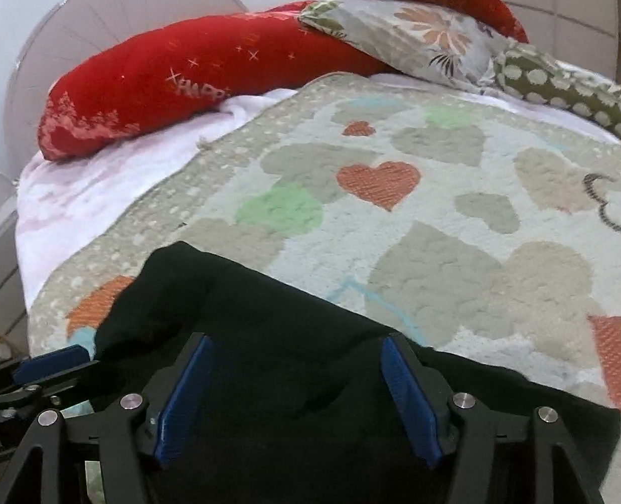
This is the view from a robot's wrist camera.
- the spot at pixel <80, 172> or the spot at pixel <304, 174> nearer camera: The spot at pixel <304, 174>
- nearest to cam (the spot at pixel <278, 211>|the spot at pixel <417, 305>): The spot at pixel <417, 305>
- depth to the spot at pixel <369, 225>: 28.0 cm
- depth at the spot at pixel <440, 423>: 6.6 cm
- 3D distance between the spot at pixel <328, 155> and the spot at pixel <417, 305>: 24.1 cm
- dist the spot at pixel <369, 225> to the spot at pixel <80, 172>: 74.2 cm
